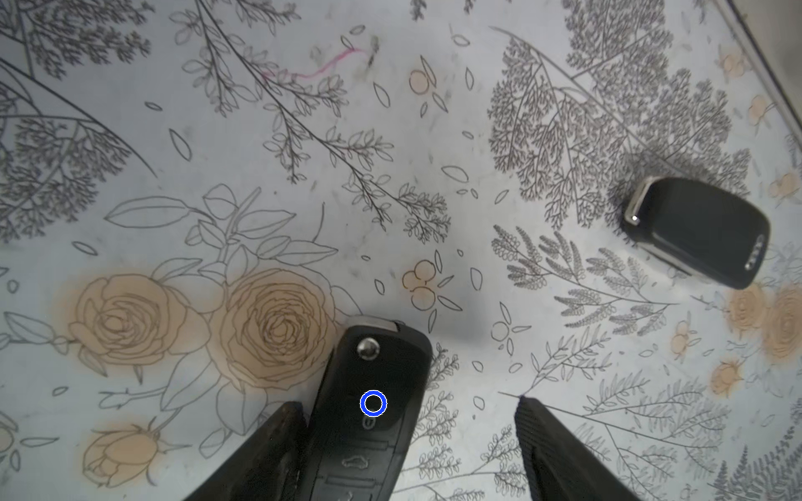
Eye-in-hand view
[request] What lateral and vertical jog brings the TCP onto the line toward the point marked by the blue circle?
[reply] Left: 0.4 inches; up: 0.4 inches
